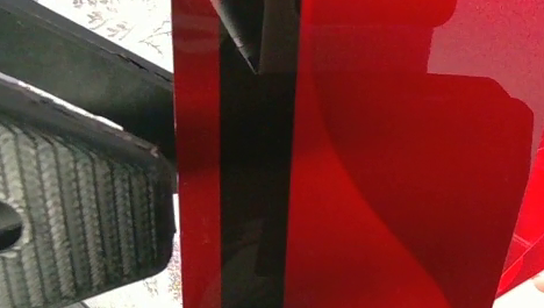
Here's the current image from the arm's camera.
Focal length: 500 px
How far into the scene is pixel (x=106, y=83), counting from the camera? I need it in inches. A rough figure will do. I'd estimate 3 inches.
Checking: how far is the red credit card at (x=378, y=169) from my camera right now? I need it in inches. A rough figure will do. About 3 inches.
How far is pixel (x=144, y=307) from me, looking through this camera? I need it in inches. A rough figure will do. Looks like 16 inches.
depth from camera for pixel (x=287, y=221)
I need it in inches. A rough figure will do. The camera is 3 inches from pixel (x=287, y=221).
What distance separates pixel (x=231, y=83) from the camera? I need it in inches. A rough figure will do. Roughly 3 inches.
